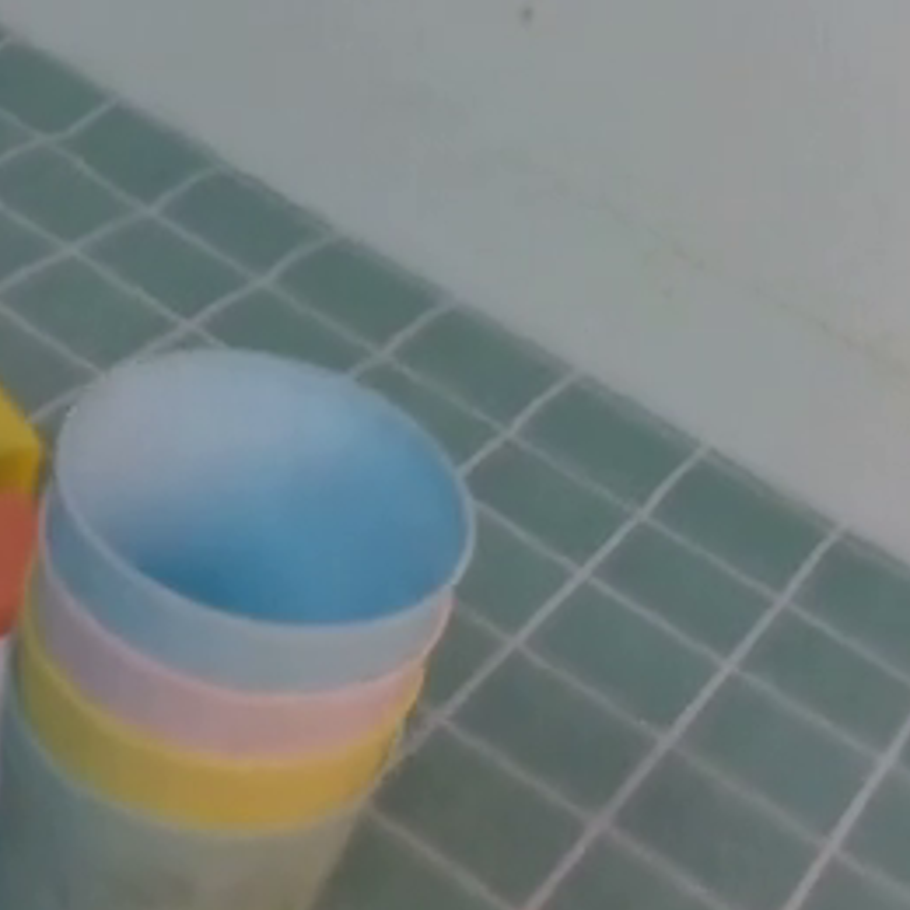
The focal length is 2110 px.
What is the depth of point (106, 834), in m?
0.383
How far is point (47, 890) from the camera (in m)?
0.401
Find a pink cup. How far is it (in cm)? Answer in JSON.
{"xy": [166, 705], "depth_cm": 36.1}
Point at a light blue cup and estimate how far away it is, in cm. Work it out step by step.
Pixel: (257, 523)
Edges: (55, 466), (455, 580)
Size in the image = √((455 − 55)² + (580 − 466)²) = 416 px
Physical size ≈ 7.3 cm
Distance = focal length × physical size / size in the image = 2110 × 7.3 / 416 = 37.0 cm
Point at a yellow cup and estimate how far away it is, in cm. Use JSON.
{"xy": [211, 792], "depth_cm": 37.4}
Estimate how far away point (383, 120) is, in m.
0.664
